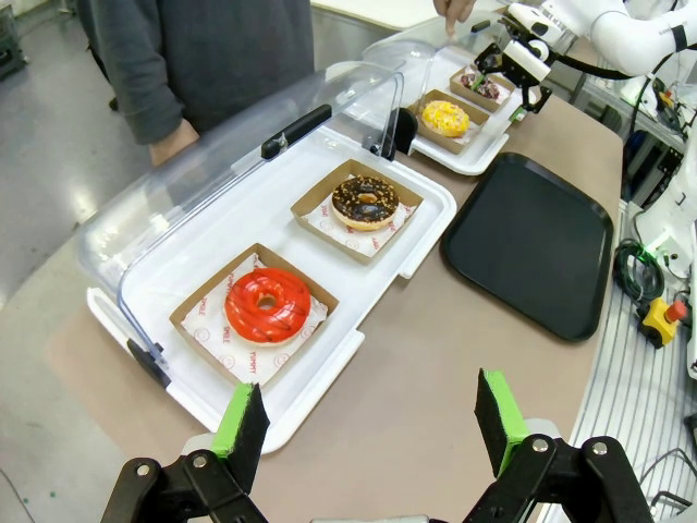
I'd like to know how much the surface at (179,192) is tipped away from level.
9 deg
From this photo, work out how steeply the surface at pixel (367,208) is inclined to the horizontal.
2 deg
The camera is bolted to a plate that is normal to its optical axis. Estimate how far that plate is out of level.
36 deg
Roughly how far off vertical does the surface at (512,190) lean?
89 deg
